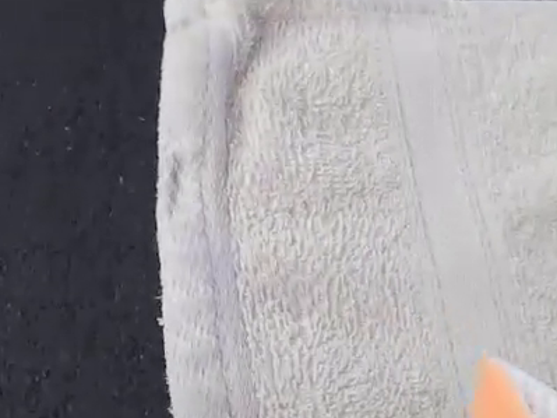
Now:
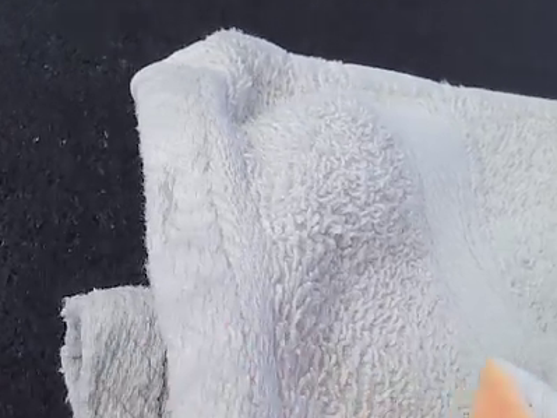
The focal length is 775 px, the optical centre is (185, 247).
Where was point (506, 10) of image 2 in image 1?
out of view
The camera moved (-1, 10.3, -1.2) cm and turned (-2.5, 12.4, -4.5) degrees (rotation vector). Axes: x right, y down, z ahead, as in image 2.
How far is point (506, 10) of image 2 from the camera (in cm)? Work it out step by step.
Same point in image 1: out of view, so can't triangulate
Depth ≈ 21.0 cm
